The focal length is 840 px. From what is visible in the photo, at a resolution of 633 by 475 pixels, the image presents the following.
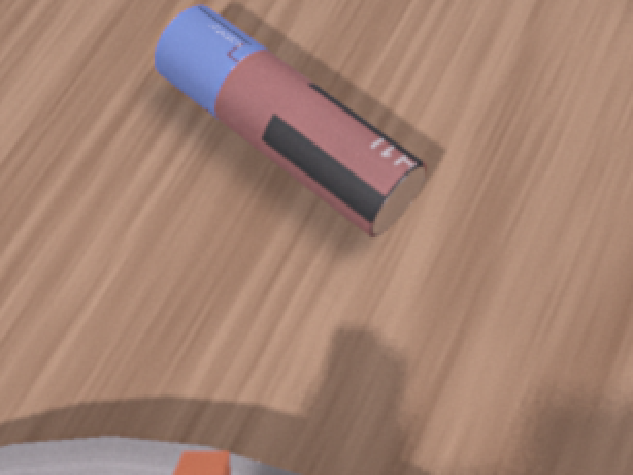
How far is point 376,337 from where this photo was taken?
191 mm

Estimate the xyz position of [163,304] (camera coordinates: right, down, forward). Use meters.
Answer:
(-0.035, 0.015, 0.199)

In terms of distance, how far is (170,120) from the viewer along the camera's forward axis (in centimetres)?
21.7

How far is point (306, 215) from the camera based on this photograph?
0.204 meters

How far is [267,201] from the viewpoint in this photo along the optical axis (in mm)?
206

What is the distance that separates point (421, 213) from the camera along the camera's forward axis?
20.1 centimetres

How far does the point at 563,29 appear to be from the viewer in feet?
0.707

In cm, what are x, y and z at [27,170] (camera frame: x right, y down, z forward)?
(-7.2, -1.7, 21.5)

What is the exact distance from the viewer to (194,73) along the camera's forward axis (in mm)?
200

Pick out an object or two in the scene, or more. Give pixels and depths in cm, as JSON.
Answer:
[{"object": "battery", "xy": [289, 120], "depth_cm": 19.0}]

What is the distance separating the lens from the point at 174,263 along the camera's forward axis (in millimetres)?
202
